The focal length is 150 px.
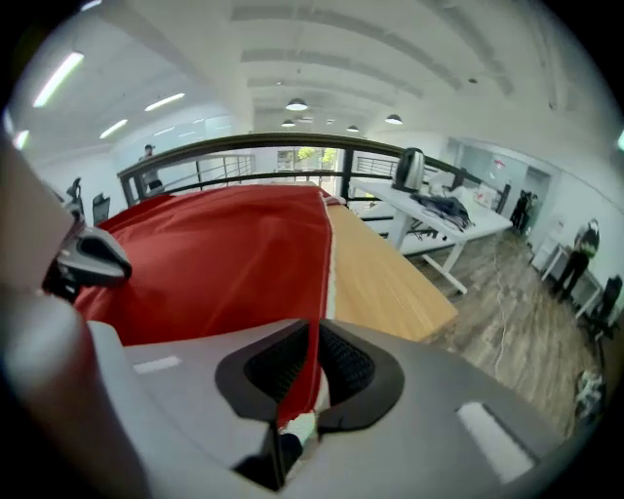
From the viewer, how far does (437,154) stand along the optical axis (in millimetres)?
3441

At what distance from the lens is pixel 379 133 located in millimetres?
5173

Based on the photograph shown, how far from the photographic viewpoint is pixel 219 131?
3465mm

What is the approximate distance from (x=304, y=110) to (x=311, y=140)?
6.399m

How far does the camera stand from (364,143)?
798mm

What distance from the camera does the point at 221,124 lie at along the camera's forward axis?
11.025ft

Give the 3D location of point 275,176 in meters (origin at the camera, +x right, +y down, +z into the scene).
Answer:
(-0.238, -0.435, 0.838)

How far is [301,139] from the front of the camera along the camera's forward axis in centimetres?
71.7

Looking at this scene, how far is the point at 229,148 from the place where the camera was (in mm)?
653

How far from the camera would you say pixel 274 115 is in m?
4.673

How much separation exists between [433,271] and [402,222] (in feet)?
3.820

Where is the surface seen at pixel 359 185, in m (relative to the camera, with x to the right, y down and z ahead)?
(0.221, -0.305, 0.676)

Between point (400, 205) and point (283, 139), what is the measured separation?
2.258ft

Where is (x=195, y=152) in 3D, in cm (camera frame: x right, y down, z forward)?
(-65.8, -52.9, 60.0)

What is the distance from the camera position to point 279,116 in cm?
475.6

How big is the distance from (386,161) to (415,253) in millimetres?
5701

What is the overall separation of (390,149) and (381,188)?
484 millimetres
